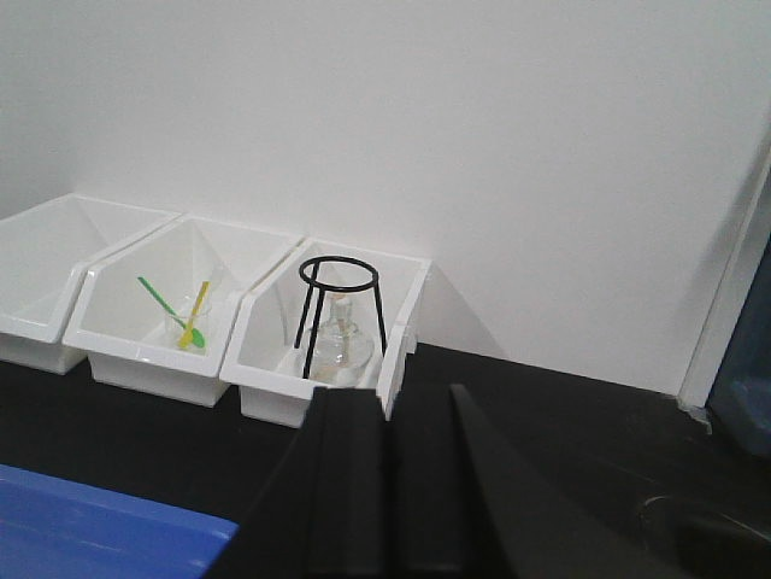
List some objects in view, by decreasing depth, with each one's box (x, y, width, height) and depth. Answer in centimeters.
- white plastic bin: [0, 194, 179, 180], 73.4 cm
- white plastic bin: [64, 216, 237, 191], 62.7 cm
- clear glass flask: [296, 293, 77, 94], 61.4 cm
- white plastic bin: [220, 239, 210, 188], 60.0 cm
- blue plastic tray: [0, 464, 237, 115], 43.1 cm

